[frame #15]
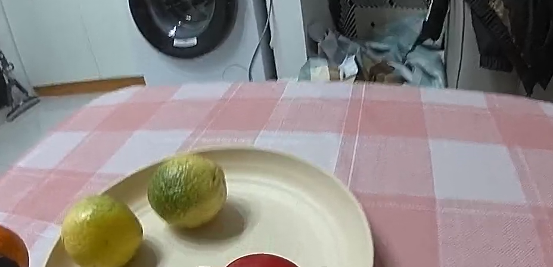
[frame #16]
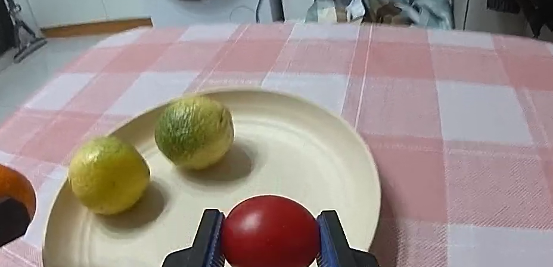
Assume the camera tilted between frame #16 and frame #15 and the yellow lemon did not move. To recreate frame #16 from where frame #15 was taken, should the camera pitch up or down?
down
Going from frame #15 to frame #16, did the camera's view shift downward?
yes
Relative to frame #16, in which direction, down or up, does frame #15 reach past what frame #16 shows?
up
